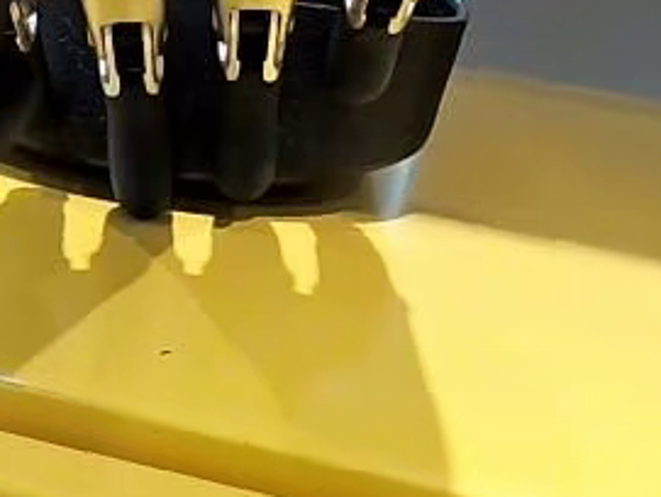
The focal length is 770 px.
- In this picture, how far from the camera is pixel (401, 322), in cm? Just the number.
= 14.9
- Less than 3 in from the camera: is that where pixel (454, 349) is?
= no
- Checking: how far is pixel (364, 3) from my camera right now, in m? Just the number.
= 0.149
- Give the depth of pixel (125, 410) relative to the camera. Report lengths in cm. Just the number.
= 10.7
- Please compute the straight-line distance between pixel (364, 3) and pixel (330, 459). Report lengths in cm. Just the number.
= 8.7
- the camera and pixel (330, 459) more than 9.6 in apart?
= no
